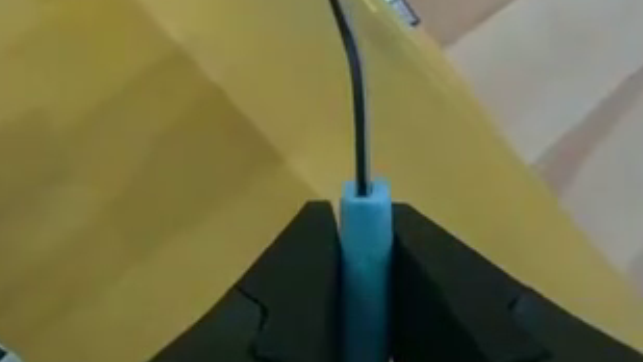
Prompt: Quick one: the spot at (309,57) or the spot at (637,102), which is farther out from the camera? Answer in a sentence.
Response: The more distant is the spot at (637,102).

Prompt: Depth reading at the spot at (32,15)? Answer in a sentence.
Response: Its depth is about 15 centimetres.

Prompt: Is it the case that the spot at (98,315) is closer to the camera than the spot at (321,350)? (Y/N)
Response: N

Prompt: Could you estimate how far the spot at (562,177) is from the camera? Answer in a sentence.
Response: It's about 21 centimetres away.

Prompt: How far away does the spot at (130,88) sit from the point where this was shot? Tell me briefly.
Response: Around 16 centimetres.

